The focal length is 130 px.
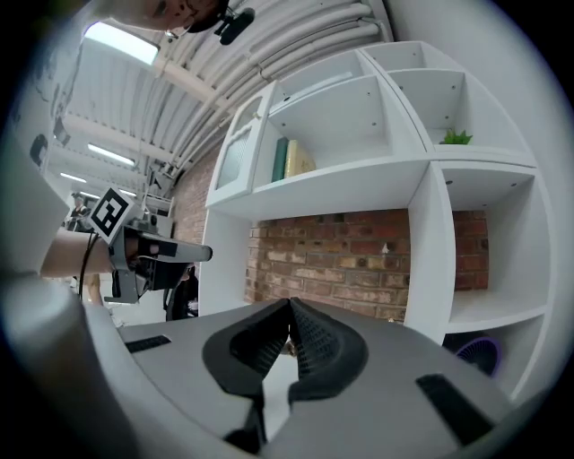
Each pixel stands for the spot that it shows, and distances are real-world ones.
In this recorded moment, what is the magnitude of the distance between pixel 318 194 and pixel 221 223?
0.470 metres

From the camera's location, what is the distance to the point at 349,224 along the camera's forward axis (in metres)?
0.525

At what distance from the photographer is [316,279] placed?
0.560m

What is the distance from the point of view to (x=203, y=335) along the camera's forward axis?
47 mm

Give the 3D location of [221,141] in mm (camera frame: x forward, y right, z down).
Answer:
(1633, -960, -1285)

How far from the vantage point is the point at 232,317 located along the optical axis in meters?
0.069

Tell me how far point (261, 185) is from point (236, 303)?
0.616 metres

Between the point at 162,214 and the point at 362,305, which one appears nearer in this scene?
the point at 362,305

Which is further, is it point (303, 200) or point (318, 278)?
point (318, 278)

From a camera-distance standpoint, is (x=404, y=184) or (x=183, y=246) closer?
(x=183, y=246)

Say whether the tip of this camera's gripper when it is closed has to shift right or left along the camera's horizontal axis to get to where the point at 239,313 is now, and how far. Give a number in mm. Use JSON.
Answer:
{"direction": "left", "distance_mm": 24}

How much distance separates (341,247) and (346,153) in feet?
1.310

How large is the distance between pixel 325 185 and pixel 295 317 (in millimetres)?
279

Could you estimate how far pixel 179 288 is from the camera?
2.463 feet

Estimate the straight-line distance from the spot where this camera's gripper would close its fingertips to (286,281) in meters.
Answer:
0.570

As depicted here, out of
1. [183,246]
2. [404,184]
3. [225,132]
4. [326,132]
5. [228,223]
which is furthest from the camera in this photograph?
[225,132]

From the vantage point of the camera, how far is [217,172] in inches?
21.66

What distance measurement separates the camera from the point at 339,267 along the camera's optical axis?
0.515 metres

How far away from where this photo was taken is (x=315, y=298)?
1.780 feet

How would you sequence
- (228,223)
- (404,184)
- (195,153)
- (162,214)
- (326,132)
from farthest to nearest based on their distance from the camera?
(162,214) → (195,153) → (228,223) → (326,132) → (404,184)

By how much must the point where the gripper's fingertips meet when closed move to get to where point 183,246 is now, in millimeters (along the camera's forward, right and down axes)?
(35, -121, -32)

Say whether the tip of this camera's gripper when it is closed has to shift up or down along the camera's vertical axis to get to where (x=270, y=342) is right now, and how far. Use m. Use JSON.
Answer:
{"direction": "down", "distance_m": 0.023}

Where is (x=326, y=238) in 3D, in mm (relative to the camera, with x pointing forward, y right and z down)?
(569, 165, 34)

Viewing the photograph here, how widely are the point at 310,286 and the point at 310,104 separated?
714mm

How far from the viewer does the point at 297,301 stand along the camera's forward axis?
0.333 ft

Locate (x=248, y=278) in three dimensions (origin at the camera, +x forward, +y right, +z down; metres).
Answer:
(0.790, -0.238, 0.297)

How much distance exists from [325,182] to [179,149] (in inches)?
108.99
